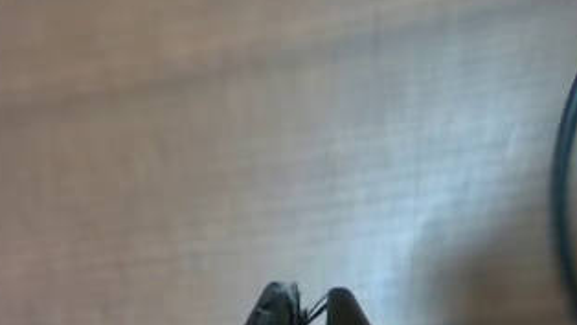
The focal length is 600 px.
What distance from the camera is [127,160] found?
0.655ft

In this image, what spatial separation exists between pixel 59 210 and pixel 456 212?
0.429 feet

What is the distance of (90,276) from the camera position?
20.1cm

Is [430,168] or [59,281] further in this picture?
[59,281]

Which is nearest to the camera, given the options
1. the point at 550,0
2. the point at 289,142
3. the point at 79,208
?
the point at 550,0

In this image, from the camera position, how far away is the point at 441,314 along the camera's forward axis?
0.530 feet

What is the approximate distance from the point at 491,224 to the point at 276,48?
0.082 m

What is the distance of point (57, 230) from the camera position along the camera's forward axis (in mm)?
207

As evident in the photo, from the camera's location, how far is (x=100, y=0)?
0.208m

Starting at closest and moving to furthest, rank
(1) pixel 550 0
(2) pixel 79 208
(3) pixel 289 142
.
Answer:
1. (1) pixel 550 0
2. (3) pixel 289 142
3. (2) pixel 79 208

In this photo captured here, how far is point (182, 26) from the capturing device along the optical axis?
0.196 meters

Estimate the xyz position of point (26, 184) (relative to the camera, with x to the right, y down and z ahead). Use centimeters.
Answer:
(-9.1, 0.7, 21.4)

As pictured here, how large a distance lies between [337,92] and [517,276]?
7.0 cm

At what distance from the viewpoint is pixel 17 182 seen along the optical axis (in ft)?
0.705

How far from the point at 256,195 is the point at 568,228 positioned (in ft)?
0.287

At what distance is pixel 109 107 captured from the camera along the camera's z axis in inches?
8.01

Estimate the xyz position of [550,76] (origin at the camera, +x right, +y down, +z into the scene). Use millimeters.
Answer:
(70, -23, 155)

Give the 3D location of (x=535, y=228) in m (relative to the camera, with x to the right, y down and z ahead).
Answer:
(0.064, 0.017, 0.154)

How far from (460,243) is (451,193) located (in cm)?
1.3

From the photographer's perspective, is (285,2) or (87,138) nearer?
(285,2)

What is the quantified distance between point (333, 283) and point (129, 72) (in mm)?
97

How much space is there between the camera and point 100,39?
0.680 ft

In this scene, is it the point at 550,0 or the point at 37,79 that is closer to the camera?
the point at 550,0
